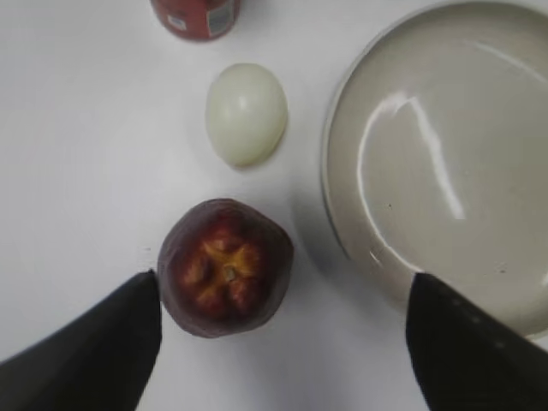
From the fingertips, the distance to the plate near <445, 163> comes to 17 cm.
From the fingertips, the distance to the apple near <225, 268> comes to 5 cm.
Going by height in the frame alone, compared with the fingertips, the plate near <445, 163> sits higher.
